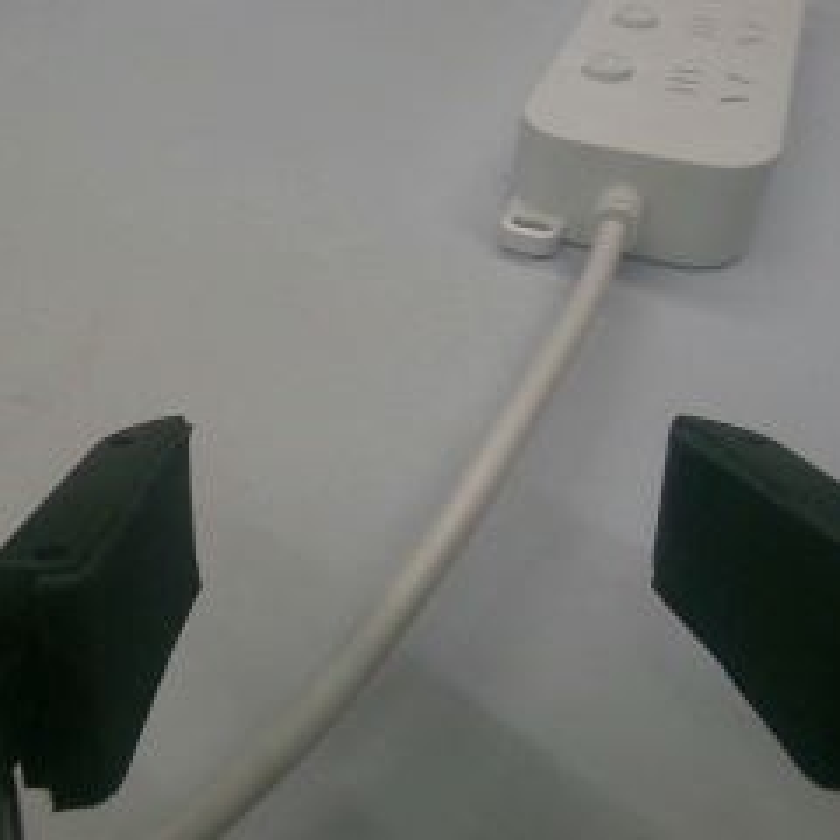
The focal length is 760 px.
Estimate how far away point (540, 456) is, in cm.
16.2
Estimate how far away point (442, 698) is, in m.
0.128
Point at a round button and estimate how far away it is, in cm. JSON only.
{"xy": [607, 64], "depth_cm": 20.9}
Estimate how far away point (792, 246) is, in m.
0.207
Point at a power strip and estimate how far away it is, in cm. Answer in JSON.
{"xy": [659, 103], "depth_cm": 19.6}
